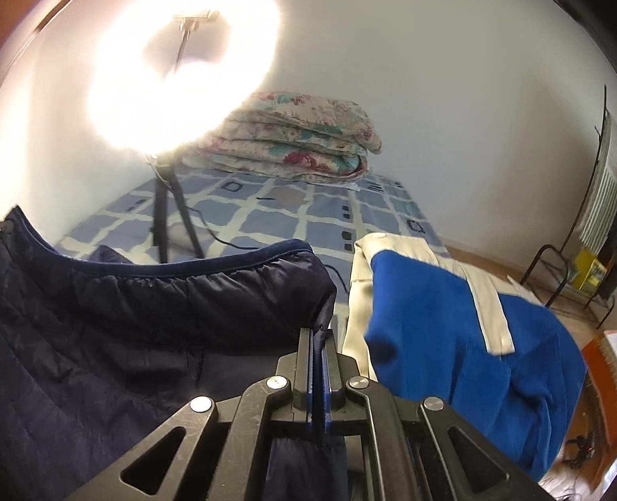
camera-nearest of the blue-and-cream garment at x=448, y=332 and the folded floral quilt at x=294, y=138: the blue-and-cream garment
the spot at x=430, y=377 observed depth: 0.155 m
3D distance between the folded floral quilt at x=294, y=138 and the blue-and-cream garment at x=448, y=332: 0.739 m
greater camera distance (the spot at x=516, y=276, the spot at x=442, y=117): the spot at x=516, y=276
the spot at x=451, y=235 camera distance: 1.377 m
